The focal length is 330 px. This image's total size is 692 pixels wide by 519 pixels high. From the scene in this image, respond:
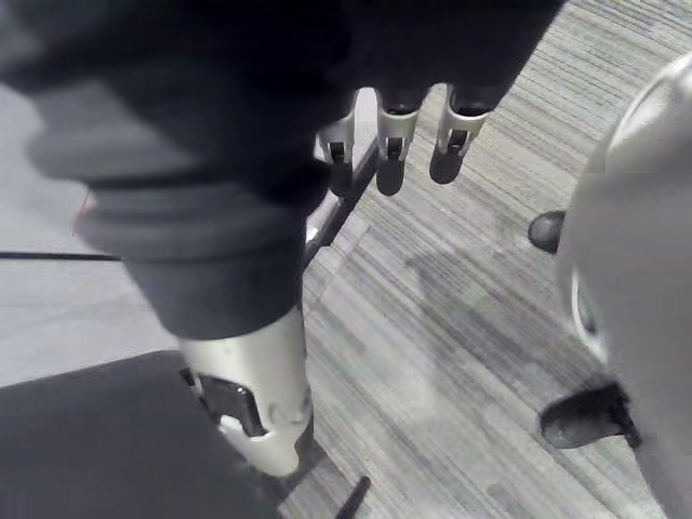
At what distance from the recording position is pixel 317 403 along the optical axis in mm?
736

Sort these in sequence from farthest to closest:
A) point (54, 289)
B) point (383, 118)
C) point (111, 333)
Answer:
1. point (111, 333)
2. point (54, 289)
3. point (383, 118)

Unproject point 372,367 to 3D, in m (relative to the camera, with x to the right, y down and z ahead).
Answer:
(0.071, 0.200, 0.678)

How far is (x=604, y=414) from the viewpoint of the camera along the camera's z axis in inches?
18.52

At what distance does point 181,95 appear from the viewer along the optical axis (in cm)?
3.5

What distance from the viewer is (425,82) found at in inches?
2.60

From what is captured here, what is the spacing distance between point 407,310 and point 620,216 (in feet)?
1.552

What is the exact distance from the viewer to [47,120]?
0.125ft

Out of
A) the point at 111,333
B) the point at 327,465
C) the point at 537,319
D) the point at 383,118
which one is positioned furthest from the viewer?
the point at 327,465

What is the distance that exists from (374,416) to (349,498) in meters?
0.192

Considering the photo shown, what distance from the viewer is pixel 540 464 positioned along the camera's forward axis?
538 mm

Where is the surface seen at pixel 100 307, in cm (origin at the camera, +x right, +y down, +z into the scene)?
(-28.8, 4.5, 39.3)

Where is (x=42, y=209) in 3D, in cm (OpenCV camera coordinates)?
(-26.8, -5.5, 29.2)

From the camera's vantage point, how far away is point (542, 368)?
54.3 cm

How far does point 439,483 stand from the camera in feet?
1.991

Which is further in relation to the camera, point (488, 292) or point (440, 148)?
point (488, 292)

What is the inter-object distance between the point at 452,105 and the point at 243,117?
0.304 ft

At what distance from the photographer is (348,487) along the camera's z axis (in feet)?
2.272

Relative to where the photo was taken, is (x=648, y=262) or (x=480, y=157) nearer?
(x=648, y=262)

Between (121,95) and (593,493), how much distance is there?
2.407 ft

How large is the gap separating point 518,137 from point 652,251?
1.598ft

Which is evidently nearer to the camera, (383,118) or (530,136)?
(383,118)

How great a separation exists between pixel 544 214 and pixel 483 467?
45.2cm
